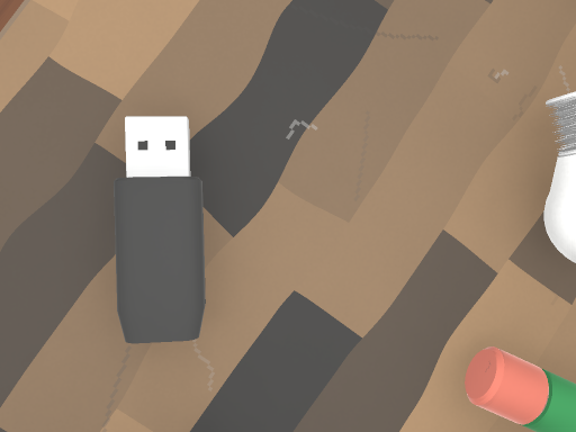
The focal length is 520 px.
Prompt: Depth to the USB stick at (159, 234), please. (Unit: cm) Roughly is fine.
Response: About 10 centimetres.

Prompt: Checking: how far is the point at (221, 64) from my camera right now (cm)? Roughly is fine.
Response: About 11 centimetres.

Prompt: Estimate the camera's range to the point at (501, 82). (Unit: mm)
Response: About 117 millimetres.

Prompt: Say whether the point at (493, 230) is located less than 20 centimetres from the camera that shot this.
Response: Yes.

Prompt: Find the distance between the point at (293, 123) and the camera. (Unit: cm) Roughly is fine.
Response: About 11 centimetres.

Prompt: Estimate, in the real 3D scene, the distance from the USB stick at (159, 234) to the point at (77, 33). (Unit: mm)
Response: About 46 millimetres.

